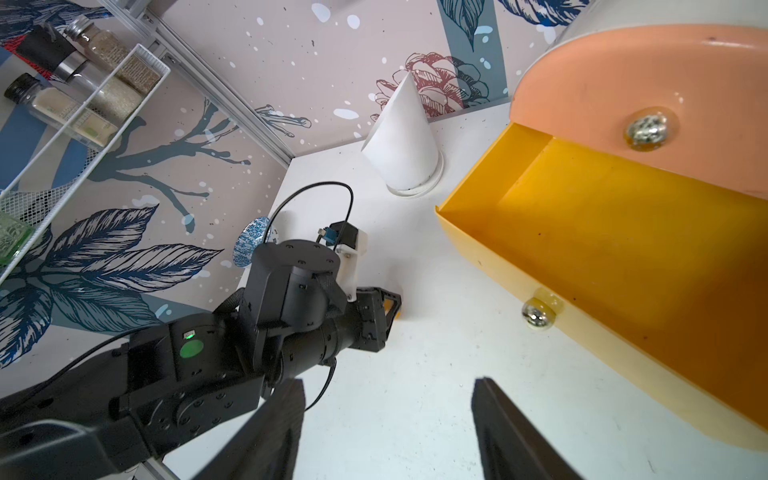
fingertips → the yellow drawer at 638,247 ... 254 millimeters
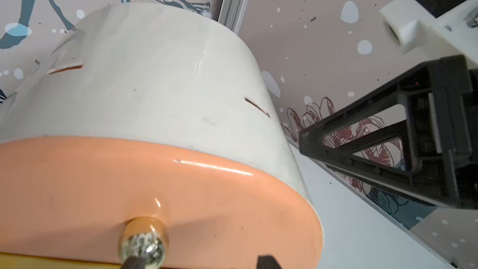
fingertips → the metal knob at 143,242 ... 23 millimeters
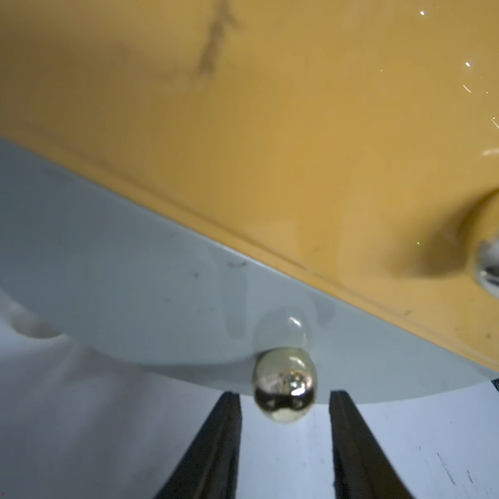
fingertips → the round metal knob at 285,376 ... 14 millimeters
